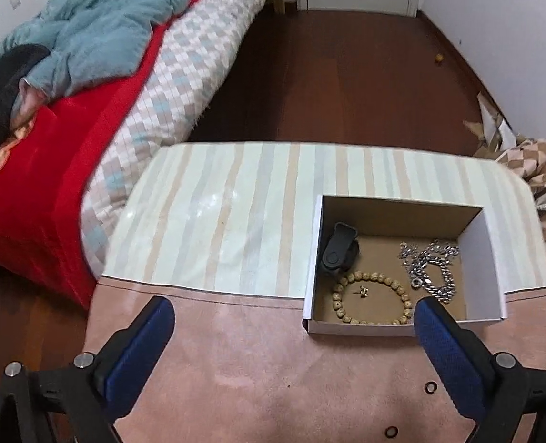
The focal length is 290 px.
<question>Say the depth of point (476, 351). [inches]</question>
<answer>2.5 in</answer>
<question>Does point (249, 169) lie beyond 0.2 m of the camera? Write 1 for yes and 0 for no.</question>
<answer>1</answer>
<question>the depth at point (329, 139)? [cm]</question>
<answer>101.9 cm</answer>
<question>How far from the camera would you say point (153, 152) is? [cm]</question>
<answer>44.1 cm</answer>
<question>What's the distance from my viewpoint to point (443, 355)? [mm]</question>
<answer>77 mm</answer>
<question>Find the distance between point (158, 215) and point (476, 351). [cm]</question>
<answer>37.3 cm</answer>
